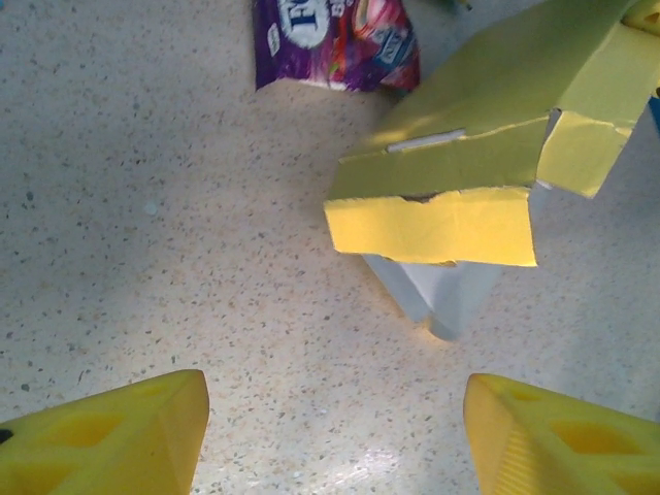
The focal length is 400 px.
**Question:** What is the depth value of the box at (465, 156)? Measure in cm.
**Answer:** 17.9 centimeters.

**Question:** The point at (99, 277) is how far from the camera? Measure in cm.
**Answer:** 23.4 centimeters.

**Question:** Calculate the distance from the point at (418, 271) to the box at (465, 156). Measure in cm.
**Answer:** 16.0 centimeters.

